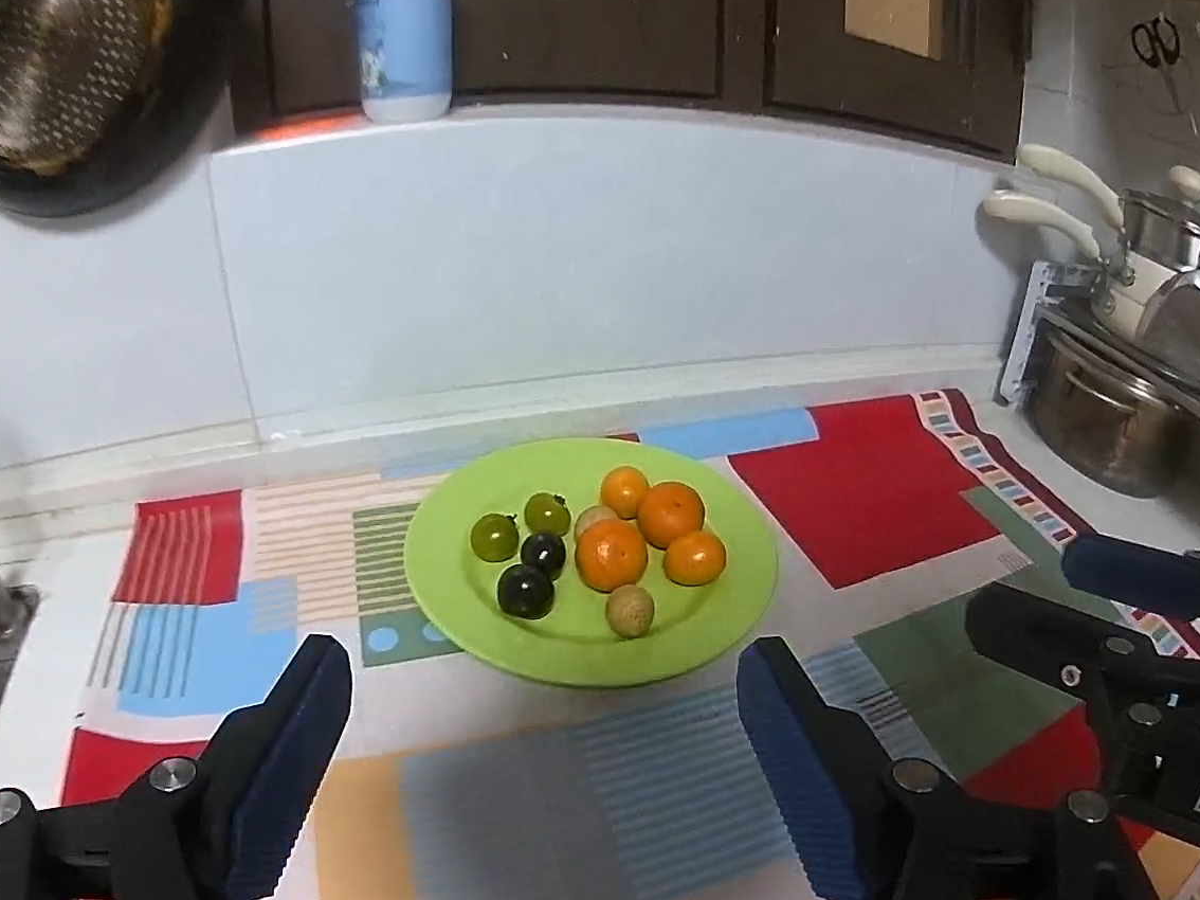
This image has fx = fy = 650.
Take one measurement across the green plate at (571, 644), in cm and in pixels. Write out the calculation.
Physical span ≈ 21.3 cm
Edges: (404, 563), (776, 563)
Span in the image = 776 - 404 = 372 px
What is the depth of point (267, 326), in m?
0.385
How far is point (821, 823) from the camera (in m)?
0.074
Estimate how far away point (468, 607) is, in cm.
33.7
